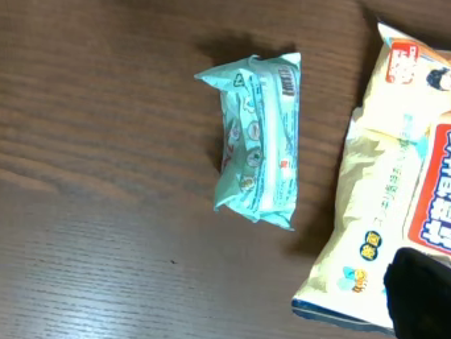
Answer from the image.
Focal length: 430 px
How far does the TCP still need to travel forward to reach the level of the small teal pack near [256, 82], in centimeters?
19.3 cm
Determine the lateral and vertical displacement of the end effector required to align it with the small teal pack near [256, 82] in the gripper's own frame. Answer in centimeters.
Right: 5.3 cm, down: 2.8 cm
